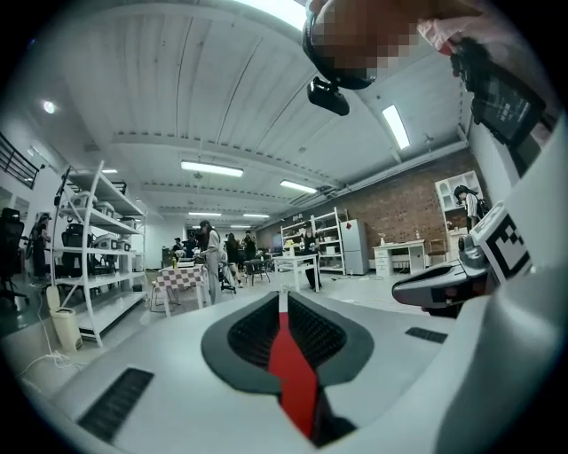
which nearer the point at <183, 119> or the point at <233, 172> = the point at <183, 119>
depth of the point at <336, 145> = 2.56 m
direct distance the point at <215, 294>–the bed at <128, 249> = not in view
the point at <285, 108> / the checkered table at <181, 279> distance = 3.03 m
